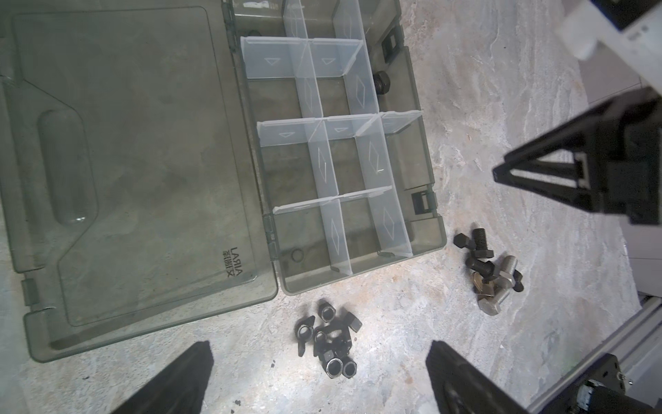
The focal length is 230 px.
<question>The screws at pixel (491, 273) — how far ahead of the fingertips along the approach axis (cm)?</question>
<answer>approximately 19.8cm</answer>
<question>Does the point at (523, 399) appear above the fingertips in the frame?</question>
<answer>no</answer>
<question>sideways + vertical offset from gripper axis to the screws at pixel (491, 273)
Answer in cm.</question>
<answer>right: 24.8cm / down: 12.6cm</answer>
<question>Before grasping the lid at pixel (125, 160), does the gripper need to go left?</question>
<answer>yes</answer>
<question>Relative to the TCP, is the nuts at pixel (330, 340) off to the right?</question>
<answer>yes</answer>
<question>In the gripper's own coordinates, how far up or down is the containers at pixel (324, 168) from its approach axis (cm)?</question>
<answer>up: 2.2cm</answer>
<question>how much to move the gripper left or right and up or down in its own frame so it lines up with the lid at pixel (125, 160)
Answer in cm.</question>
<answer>left: 18.3cm / up: 3.5cm</answer>
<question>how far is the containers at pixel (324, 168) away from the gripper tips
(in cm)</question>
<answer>approximately 18.3cm</answer>
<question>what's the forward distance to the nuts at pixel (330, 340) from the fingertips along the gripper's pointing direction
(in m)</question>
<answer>approximately 0.118m</answer>
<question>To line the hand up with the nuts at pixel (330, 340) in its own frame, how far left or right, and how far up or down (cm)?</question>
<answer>right: 1.4cm / down: 14.9cm</answer>
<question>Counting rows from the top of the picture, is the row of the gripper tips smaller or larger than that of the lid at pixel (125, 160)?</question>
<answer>larger</answer>
